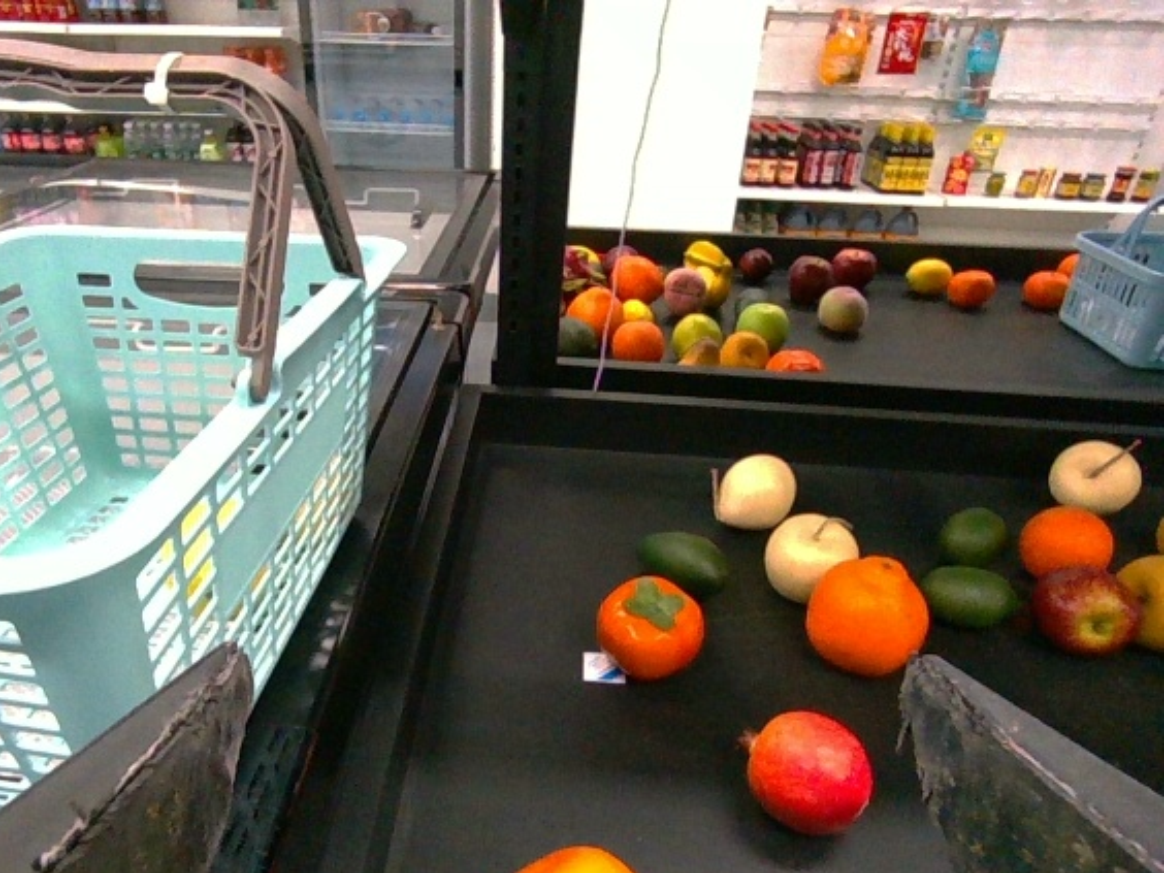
open gripper how much for the pomegranate at (x=807, y=764)?
(A) 38 millimeters
(B) 76 millimeters
=> (B)
i need the depth for the light teal shopping basket at (x=79, y=506)
(A) 1168 millimeters
(B) 296 millimeters
(C) 588 millimeters
=> (C)
depth of the pomegranate at (x=807, y=764)
(A) 536 millimeters
(B) 1131 millimeters
=> (A)
Please estimate how far the light teal shopping basket at (x=79, y=506) lies from the pomegranate at (x=807, y=764).
(A) 534 millimeters
(B) 840 millimeters
=> (A)
